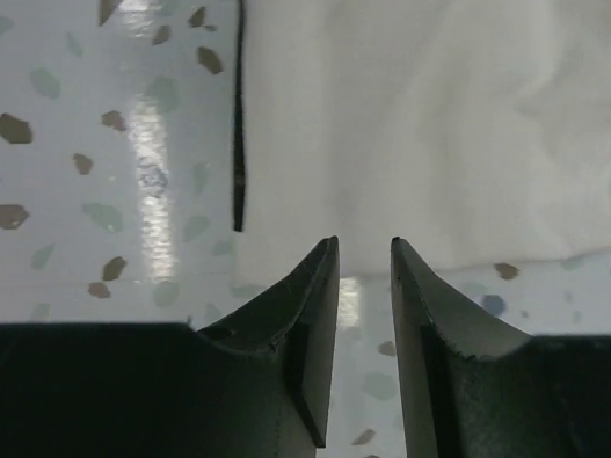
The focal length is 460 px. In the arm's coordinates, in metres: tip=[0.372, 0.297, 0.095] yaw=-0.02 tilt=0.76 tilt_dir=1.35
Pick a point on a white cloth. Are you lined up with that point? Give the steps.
White cloth: at (482, 86)
Going straight down, the gripper lands at: (333, 208)
Offset right in the picture ≈ 0.076 m
Offset up in the picture ≈ 0.061 m
Picture right, in the arm's axes = (cos(yaw), sin(yaw)) = (cos(-0.02), sin(-0.02)) = (1.000, -0.020)
Picture up, in the arm's axes = (-sin(yaw), cos(yaw)) = (0.020, 1.000)
Move = offset right × picture right + offset up × picture up = 0.076 × (1.000, -0.020) + 0.061 × (0.020, 1.000) = (0.077, 0.059) m
Target = tip + move = (0.372, 0.297) + (0.077, 0.059) = (0.449, 0.356) m
Distance to move = √(0.077² + 0.059²) = 0.097 m
Lined up (within 0.02 m)? 0.097 ≥ 0.02, so no
